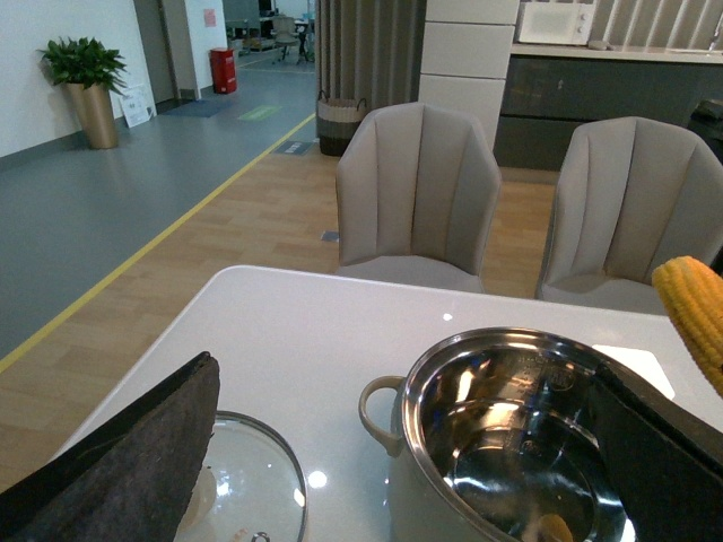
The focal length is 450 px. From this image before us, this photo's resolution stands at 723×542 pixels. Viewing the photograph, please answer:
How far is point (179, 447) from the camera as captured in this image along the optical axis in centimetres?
8.2

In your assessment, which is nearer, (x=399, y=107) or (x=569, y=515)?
(x=569, y=515)

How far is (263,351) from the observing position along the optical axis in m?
0.656

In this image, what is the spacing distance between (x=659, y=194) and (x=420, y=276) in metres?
0.696

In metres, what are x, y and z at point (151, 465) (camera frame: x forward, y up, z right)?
(0.074, -0.031, -0.035)

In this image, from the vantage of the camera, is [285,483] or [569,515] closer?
[569,515]

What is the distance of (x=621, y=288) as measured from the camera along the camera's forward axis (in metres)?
1.354

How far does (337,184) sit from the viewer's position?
1.341 metres

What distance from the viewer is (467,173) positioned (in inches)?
51.60

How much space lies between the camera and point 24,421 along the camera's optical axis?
149.8 centimetres

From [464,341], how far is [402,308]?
1.007 feet

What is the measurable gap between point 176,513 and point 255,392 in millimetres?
524

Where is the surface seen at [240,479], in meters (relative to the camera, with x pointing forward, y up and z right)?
(0.470, -0.212, -0.126)

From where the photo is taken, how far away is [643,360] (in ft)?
2.146

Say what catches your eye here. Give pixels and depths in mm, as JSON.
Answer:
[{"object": "pot", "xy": [420, 390], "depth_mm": 401}]

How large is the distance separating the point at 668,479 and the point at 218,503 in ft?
1.504

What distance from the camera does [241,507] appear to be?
44.3 centimetres
